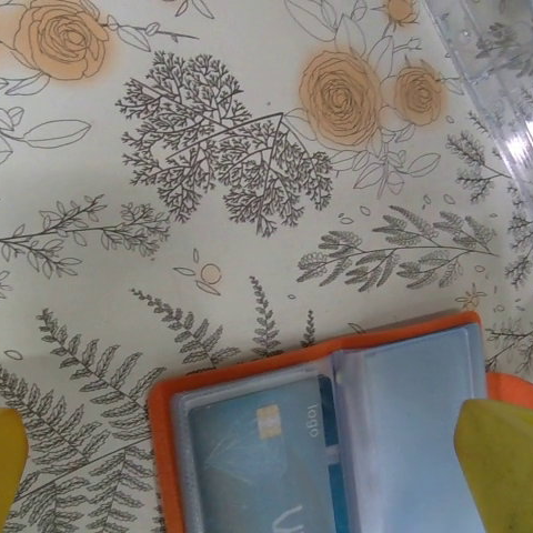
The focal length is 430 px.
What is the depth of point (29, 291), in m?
0.134
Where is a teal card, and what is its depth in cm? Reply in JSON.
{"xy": [255, 450], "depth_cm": 14.8}
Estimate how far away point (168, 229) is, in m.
0.150
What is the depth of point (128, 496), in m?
0.144
